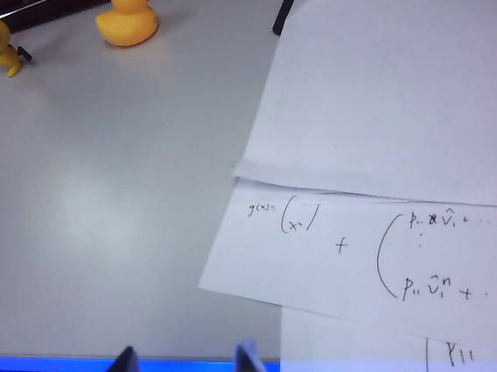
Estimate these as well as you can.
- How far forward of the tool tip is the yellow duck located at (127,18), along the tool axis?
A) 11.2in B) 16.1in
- A) 11.2in
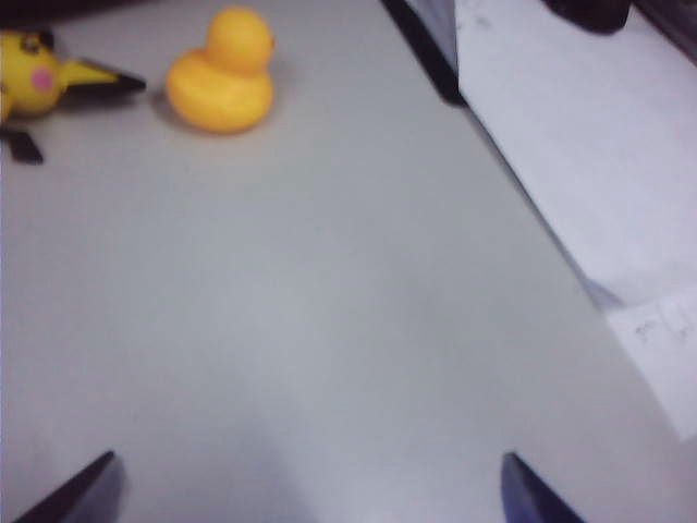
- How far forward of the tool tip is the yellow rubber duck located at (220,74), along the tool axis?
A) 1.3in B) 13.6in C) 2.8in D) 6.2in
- D) 6.2in
